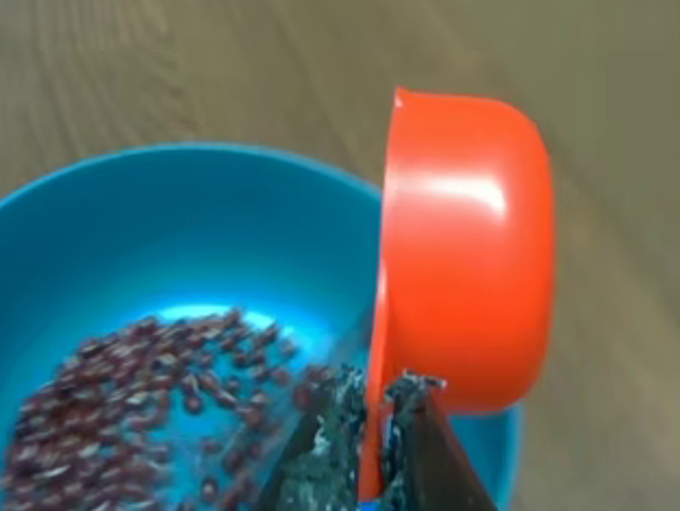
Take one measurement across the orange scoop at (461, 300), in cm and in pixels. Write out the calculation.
Actual span ≈ 2.8 cm
Opposite edges: (379, 294), (550, 308)
Apparent span = √((550 − 379)² + (308 − 294)²) = 172 px
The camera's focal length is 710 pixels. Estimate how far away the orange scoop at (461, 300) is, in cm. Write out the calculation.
Distance from the camera = focal length × actual span / apparent span = 710 × 2.8 / 172 = 11.6 cm
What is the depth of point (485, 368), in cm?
11.4
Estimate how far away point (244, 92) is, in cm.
46.0
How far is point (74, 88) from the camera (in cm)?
41.6
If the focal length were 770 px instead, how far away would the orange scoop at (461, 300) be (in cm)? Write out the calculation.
Distance from the camera = focal length × actual span / apparent span = 770 × 2.8 / 172 = 12.5 cm
